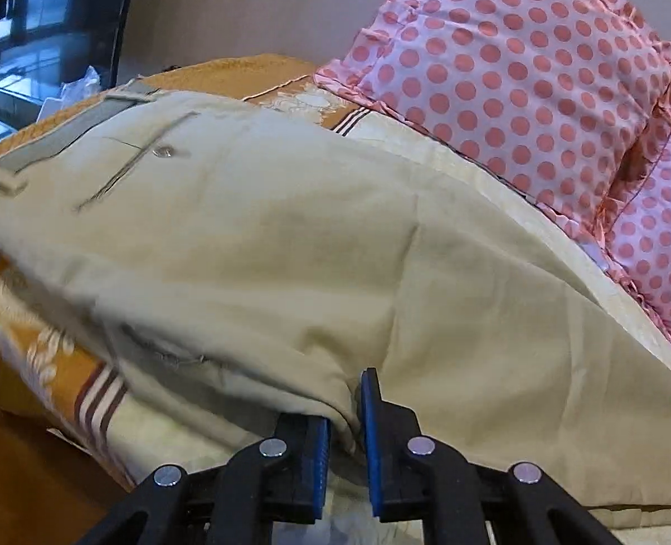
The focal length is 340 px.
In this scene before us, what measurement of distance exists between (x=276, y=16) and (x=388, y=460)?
0.686m

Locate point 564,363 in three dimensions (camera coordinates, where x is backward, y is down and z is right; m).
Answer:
(-0.161, 0.050, 0.132)

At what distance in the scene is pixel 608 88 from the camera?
33.6 cm

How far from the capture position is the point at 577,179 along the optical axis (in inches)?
15.74

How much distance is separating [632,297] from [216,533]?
62.1 cm

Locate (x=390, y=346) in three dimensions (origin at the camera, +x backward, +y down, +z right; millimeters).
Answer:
(-139, 31, 23)

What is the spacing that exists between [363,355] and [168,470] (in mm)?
83

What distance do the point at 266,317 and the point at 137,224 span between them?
7.7 centimetres

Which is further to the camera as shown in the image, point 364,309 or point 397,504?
point 364,309

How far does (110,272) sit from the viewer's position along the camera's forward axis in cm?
11.1

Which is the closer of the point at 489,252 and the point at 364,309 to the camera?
the point at 364,309

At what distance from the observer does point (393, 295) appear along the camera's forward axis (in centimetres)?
15.9

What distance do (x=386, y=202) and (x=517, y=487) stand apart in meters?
0.172

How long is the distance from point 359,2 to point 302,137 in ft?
1.405

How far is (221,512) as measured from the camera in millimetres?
52

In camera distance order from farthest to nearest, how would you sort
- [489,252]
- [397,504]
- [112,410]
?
[489,252] → [112,410] → [397,504]

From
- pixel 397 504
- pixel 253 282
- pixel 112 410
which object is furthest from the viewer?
pixel 253 282

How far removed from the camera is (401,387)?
130mm

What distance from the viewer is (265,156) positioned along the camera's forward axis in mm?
202

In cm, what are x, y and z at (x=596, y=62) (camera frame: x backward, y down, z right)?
(-32.4, -32.1, 37.6)

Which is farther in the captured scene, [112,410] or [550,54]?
[550,54]

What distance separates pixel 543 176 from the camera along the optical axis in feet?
1.343

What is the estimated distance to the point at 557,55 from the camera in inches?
13.33
